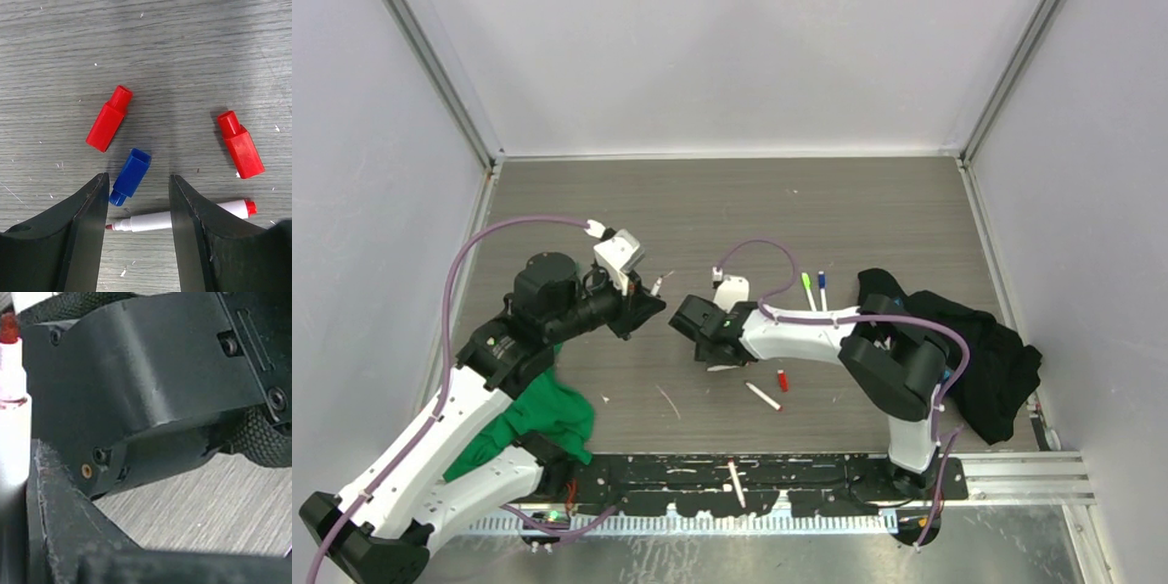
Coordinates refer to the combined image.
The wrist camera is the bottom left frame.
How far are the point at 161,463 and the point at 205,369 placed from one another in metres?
0.037

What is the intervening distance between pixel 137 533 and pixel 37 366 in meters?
0.249

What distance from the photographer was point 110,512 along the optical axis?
399 millimetres

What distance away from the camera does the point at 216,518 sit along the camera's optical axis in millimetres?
422

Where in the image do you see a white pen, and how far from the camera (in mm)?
(5, 413), 104 mm

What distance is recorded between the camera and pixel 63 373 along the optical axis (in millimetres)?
161

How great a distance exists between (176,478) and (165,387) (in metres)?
0.271

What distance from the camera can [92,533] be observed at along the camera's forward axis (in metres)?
0.090

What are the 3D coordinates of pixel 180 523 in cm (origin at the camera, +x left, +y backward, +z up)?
(-2.0, -41.3, -5.5)

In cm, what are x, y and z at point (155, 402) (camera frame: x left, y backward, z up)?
(-0.2, -14.8, 0.9)

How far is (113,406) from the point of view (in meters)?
0.149

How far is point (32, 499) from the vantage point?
10.5 centimetres

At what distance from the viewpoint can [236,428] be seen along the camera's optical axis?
18.7 cm

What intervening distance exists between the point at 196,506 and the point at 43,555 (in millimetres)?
343

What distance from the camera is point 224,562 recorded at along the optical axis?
3.7 cm
